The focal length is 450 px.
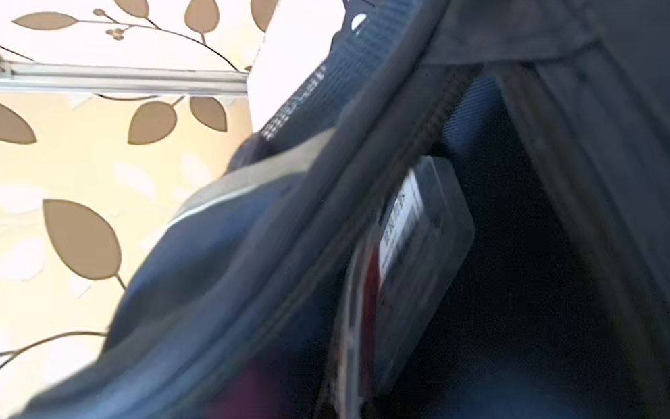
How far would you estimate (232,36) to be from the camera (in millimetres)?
754

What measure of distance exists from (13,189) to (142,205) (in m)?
0.183

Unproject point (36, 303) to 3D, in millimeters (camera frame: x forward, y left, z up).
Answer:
(689, 434, -125)

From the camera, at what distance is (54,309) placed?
695 mm

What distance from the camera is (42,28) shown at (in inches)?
25.95

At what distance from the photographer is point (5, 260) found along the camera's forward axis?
68.6cm

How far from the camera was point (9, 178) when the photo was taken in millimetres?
712

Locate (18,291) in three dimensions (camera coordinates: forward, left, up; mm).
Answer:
(684, 458, -108)

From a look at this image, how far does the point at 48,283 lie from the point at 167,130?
29.5 centimetres

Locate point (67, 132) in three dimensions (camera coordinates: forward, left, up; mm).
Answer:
(760, 443, 123)

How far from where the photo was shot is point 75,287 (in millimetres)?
712

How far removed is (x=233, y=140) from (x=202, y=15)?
0.239 meters

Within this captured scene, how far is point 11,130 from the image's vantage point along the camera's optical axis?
0.728 metres

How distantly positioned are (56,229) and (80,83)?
9.15 inches

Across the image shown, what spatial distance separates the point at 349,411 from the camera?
0.089 m

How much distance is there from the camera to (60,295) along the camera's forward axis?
70.3cm

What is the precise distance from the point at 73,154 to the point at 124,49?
7.18 inches
